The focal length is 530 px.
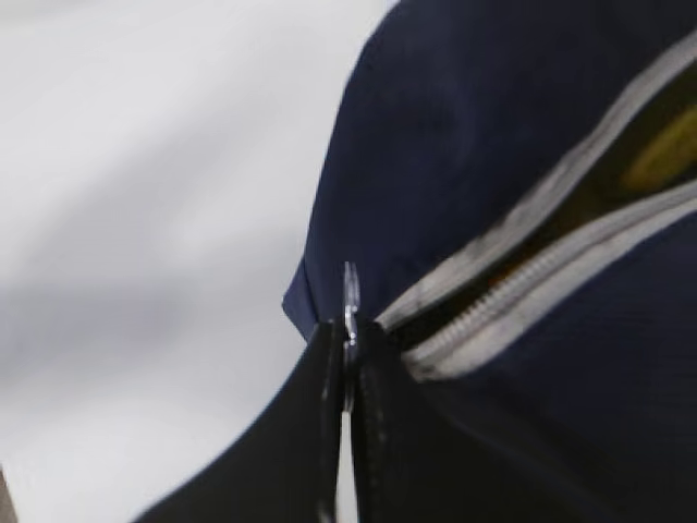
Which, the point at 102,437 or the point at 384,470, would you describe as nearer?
the point at 384,470

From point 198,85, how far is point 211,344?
8.41 inches

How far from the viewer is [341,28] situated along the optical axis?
0.447m

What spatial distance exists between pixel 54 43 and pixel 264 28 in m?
0.170

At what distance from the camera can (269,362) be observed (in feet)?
0.966

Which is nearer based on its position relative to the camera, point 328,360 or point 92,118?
point 328,360

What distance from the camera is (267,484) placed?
0.062 metres

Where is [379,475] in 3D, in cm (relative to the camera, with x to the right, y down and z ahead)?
(0.3, 2.8, 6.5)

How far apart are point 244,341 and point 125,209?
124mm

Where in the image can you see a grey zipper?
[513, 300]

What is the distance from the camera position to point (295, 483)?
0.206ft

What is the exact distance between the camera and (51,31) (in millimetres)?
449

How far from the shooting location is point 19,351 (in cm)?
30.0

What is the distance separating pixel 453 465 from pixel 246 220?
28.7 cm

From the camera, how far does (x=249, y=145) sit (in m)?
0.375

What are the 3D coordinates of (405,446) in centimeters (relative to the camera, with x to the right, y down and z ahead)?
(0.7, 2.7, 7.1)

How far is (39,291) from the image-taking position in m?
0.319

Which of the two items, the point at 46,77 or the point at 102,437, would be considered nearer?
the point at 102,437
